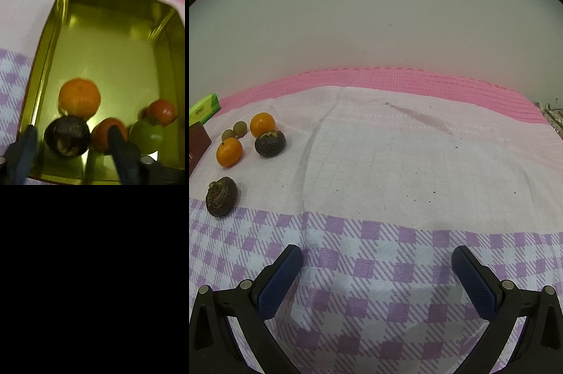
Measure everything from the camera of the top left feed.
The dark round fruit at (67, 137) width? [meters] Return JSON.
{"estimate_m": 0.040}
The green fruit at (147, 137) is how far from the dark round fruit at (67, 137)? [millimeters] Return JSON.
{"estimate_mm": 73}
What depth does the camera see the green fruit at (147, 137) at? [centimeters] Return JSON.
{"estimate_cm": 13.5}
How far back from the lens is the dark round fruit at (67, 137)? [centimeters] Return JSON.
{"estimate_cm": 12.6}
